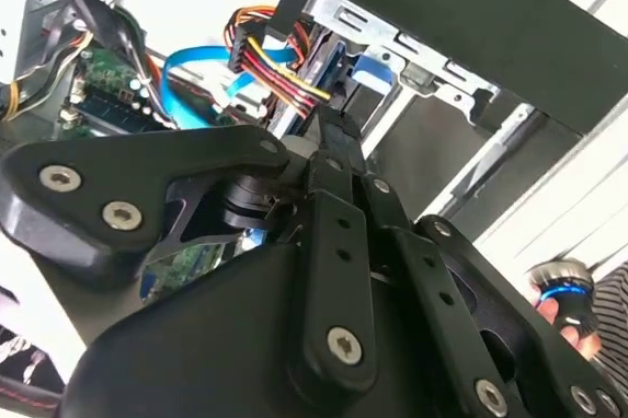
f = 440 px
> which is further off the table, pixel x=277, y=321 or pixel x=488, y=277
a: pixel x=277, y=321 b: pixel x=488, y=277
a
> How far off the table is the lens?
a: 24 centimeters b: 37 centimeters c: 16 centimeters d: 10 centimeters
c
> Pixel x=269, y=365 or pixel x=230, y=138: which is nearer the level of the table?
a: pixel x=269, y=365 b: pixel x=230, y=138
b
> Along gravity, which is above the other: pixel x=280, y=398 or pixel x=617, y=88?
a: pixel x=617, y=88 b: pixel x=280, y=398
b
